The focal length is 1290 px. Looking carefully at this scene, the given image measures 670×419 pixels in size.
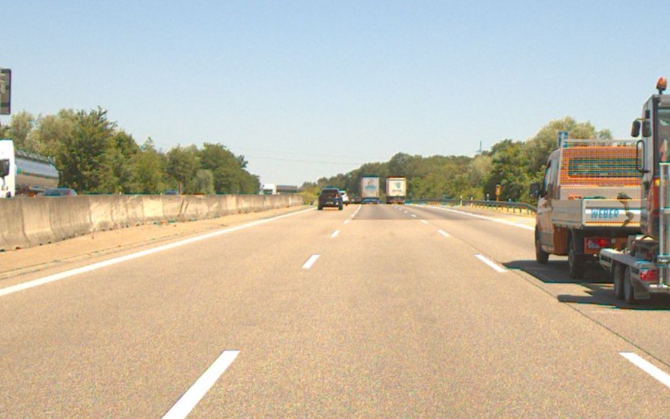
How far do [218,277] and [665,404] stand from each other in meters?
13.4

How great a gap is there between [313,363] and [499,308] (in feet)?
17.9

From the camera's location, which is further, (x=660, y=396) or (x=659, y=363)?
(x=659, y=363)

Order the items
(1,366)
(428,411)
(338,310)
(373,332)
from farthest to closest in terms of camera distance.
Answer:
(338,310)
(373,332)
(1,366)
(428,411)

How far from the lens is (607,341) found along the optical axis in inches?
510

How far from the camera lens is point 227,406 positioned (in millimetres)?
8999

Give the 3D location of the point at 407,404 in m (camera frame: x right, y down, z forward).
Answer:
(0.51, 1.32, 9.18)

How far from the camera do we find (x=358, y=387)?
9.91 m

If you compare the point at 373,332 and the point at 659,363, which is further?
the point at 373,332

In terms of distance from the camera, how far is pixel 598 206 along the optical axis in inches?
778

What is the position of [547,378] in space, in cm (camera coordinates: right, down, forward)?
(174, 131, 1047)

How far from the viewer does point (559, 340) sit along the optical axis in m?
13.0

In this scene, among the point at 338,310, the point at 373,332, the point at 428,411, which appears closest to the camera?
the point at 428,411

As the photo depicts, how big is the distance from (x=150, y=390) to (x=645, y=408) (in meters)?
3.63

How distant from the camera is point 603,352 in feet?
39.6

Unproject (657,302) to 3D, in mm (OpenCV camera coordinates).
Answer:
(4015, 1108, 15926)

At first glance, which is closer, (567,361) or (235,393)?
(235,393)

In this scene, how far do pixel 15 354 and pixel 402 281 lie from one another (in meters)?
10.1

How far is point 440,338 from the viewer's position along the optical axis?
13185 mm

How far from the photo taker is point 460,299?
707 inches

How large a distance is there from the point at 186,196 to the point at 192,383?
50.8 metres

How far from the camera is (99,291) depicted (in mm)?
19143

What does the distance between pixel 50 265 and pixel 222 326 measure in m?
11.4
